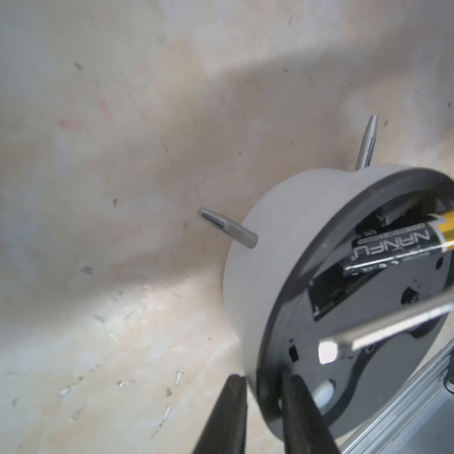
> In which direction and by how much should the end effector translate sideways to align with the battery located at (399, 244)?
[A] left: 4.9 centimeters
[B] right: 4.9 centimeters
[B] right: 4.9 centimeters
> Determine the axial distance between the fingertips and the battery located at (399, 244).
1.5 centimeters
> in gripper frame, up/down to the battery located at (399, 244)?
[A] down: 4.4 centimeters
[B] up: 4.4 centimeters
[B] up: 4.4 centimeters
